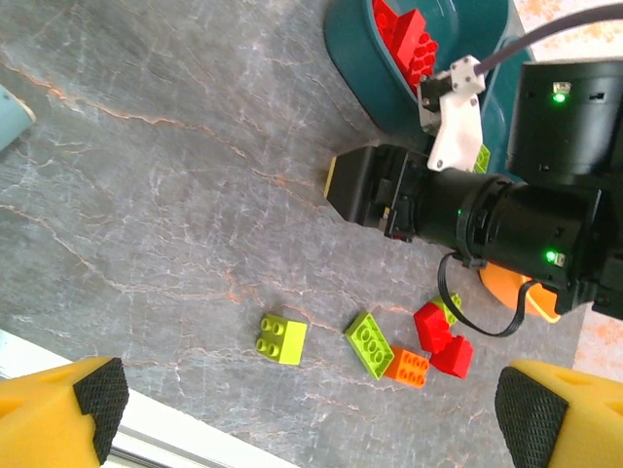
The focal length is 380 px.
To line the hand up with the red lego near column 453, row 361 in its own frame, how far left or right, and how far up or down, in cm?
Right by 16.2 cm; down by 24.7 cm
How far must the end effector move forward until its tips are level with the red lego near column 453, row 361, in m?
0.262 m
